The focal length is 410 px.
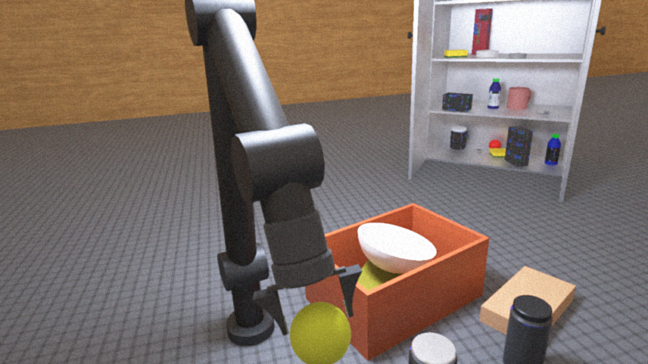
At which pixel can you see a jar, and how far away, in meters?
(528, 334), 0.768 meters

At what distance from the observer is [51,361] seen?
2.978 feet

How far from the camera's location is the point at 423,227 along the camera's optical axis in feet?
3.837

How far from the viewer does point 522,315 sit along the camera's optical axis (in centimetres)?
76.6

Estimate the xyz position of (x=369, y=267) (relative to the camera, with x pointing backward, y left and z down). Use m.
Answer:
(-1.024, -0.113, 0.216)

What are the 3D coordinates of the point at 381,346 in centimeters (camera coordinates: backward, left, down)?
(-88.1, -12.5, 35.8)

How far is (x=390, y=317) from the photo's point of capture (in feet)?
2.845

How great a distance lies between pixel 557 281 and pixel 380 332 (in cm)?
50.1

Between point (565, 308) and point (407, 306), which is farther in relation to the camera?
point (565, 308)

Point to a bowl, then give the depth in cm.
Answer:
(396,246), 106.6 cm

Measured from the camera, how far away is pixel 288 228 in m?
0.482

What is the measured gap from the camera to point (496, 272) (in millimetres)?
1145

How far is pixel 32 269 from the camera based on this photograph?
126.4cm

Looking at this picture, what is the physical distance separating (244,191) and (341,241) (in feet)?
1.969

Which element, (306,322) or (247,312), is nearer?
(306,322)

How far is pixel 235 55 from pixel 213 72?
11.9cm

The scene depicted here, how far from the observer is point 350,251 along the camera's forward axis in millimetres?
1097

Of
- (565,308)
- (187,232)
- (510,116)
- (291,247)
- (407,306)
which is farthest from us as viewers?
(510,116)

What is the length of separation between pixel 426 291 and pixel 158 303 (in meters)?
0.697
